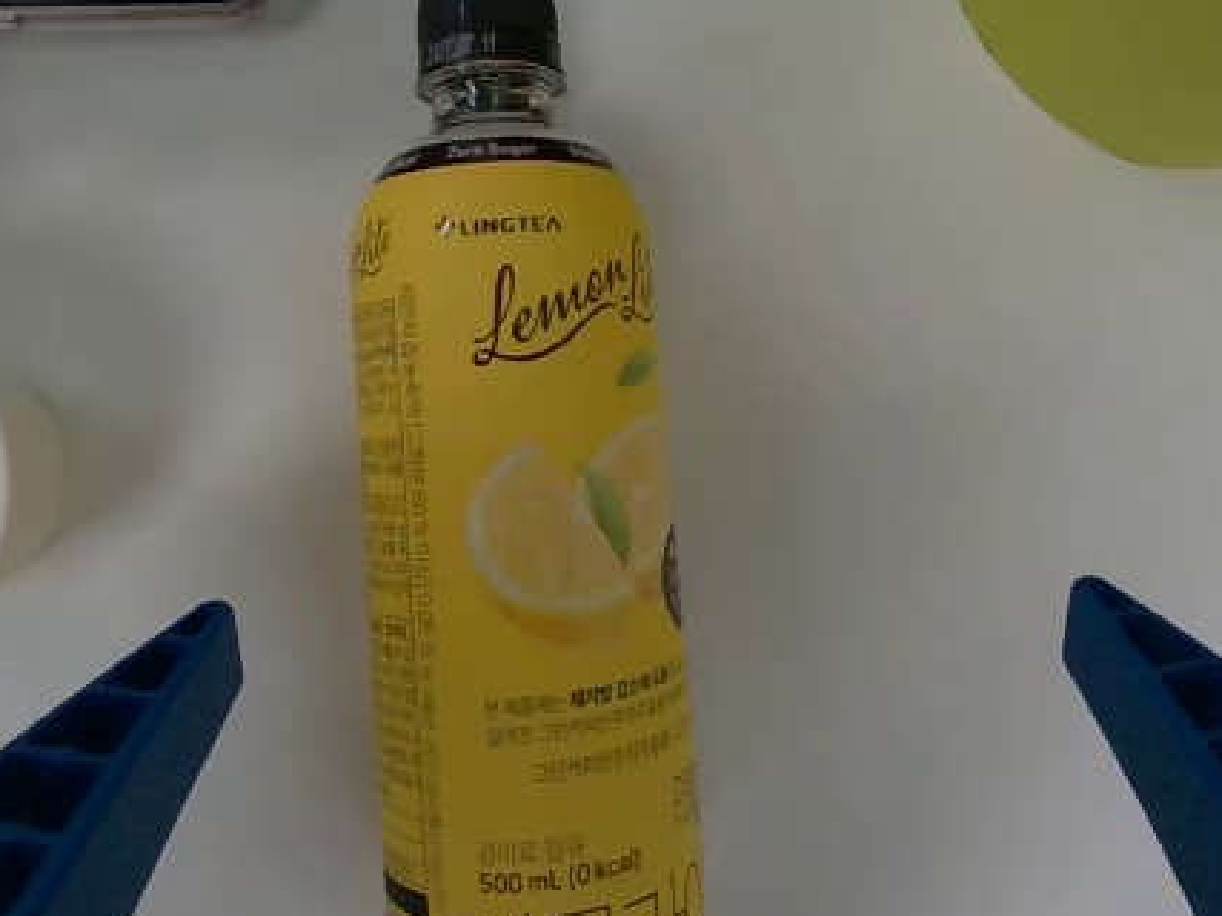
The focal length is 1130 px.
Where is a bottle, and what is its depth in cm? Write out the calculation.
Location: (516, 513)
Opposite edges: (363, 521), (672, 502)
Size in the image = sqrt((672 - 363)**2 + (521 - 502)**2) = 310 px
Real size ~ 6.1 cm
Distance = focal length * real size / size in the image = 1130 * 6.1 / 310 = 22.2 cm
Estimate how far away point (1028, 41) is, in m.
0.300
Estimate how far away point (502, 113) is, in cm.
23.4
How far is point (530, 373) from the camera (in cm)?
20.8
